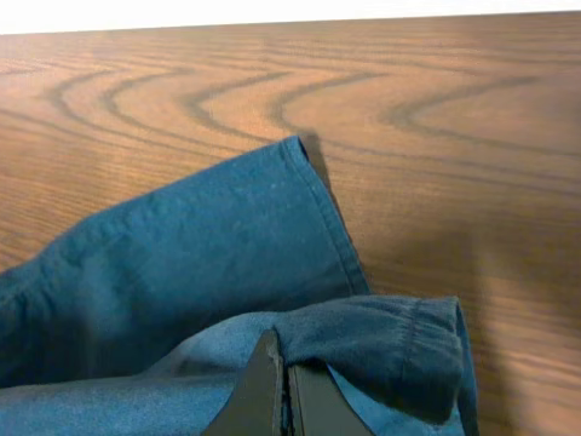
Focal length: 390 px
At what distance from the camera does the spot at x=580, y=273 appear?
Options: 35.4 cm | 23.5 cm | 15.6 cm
23.5 cm

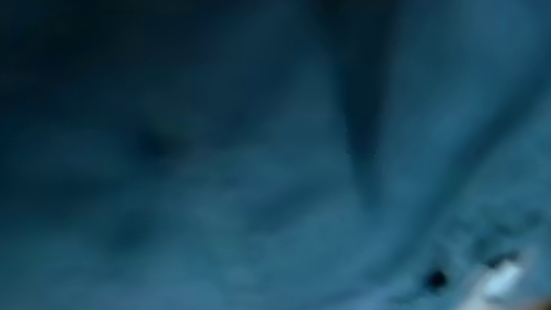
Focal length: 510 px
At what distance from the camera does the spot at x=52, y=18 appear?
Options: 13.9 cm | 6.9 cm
6.9 cm

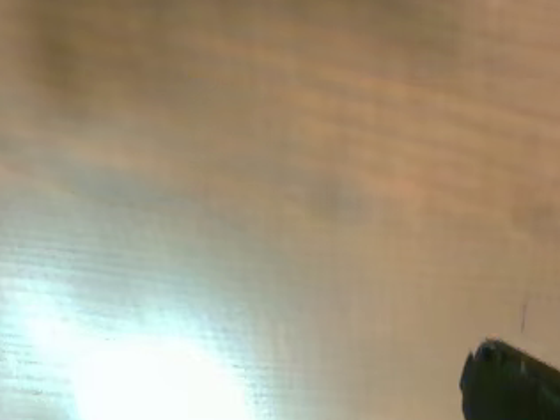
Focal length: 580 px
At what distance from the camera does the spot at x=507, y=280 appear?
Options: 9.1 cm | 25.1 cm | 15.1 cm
25.1 cm

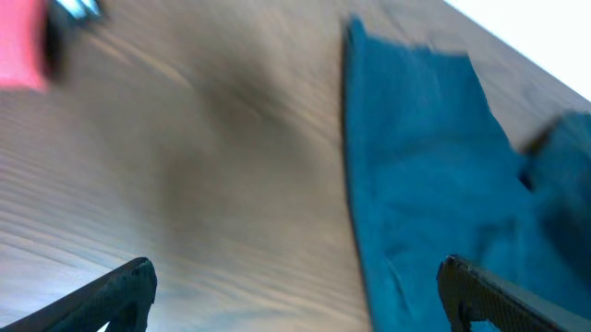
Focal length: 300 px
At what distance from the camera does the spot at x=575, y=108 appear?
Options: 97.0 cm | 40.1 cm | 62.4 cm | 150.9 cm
62.4 cm

